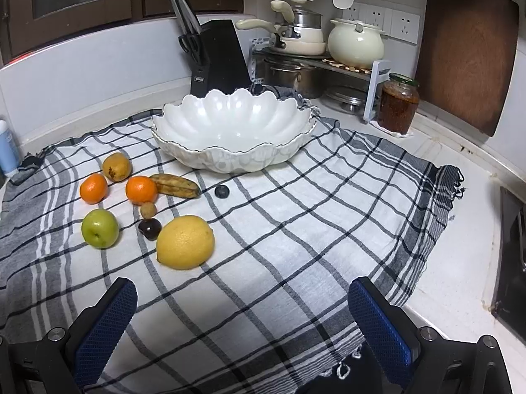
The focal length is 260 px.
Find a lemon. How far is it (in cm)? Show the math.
Position in the image: (186, 241)
Edges: (156, 242), (214, 242)
Apparent size = 214 - 156 = 58 px
Physical size ~ 5.9 cm
Depth = focal length * physical size / apparent size = 260 * 5.9 / 58 = 26.4 cm
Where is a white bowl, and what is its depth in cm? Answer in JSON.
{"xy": [239, 131], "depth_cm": 51.1}
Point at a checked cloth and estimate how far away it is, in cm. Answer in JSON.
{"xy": [225, 337], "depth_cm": 21.5}
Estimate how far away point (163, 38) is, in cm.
56.4
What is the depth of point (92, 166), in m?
0.43
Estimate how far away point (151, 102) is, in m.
0.64
